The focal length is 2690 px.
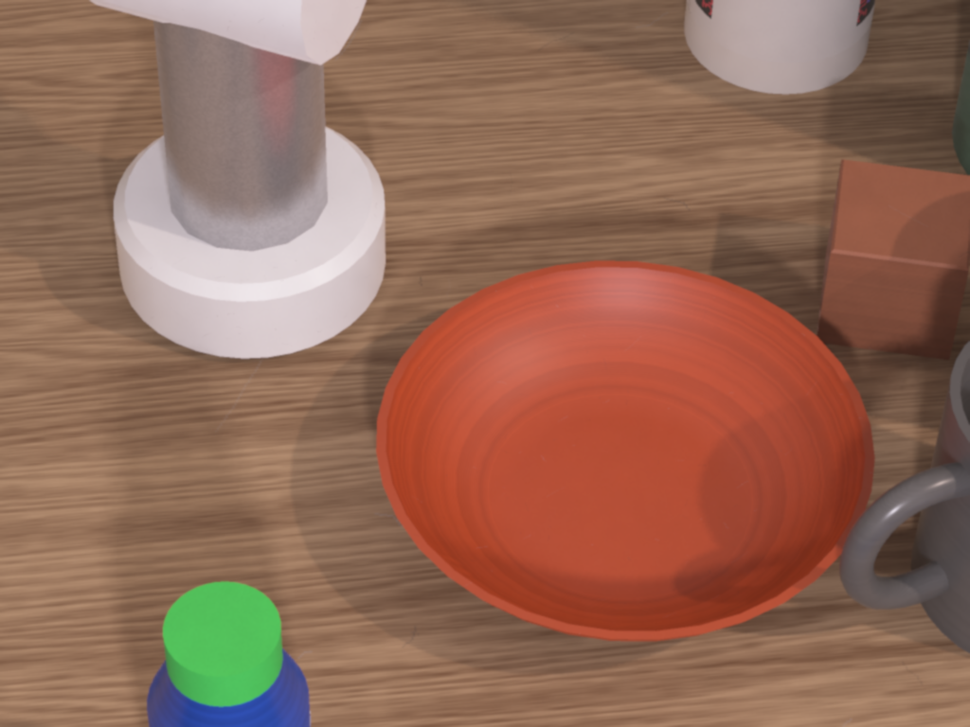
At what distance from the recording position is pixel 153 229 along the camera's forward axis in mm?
878

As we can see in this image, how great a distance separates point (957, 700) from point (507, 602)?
0.454ft

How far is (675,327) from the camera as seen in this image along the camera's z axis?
2.879 ft

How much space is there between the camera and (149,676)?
0.801 metres

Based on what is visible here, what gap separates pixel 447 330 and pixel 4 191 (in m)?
0.181

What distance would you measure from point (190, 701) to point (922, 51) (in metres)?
0.439

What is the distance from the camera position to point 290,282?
0.864m

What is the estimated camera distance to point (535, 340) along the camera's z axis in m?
0.875

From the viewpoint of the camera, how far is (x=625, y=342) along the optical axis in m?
0.879

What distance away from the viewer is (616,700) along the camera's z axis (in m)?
0.799

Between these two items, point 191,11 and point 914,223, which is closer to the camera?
point 191,11

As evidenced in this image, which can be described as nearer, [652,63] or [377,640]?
[377,640]

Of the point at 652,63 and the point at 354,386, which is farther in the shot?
the point at 652,63

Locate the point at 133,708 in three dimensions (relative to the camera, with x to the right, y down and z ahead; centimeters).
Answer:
(-10.4, 10.2, 79.3)

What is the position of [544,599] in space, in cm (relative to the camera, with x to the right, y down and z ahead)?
(1.8, 7.1, 81.1)

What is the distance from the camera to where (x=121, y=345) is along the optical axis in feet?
2.921

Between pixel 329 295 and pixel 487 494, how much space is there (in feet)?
0.283

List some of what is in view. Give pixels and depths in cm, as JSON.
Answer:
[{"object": "block", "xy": [896, 259], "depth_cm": 86.3}, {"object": "bowl", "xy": [624, 450], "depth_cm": 85.9}]
